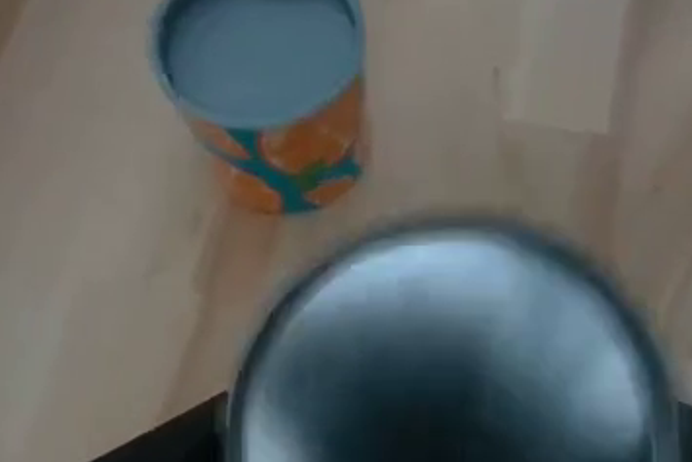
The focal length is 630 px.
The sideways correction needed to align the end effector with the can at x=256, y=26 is 0.056 m left.
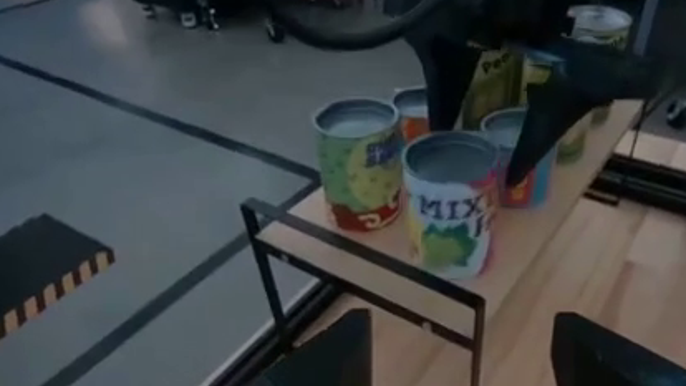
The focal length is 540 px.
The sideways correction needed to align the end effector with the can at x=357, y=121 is 0.061 m left.
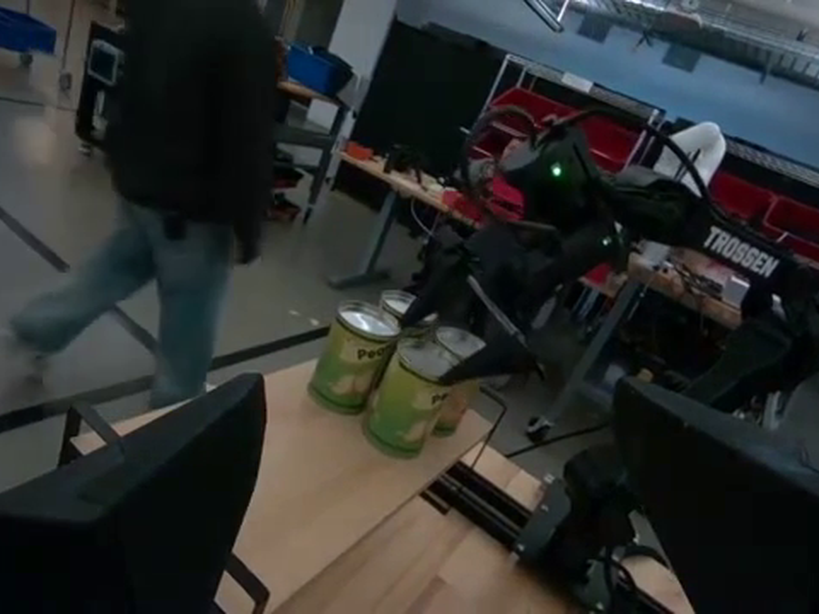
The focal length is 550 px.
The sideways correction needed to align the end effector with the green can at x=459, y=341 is 0.046 m right.
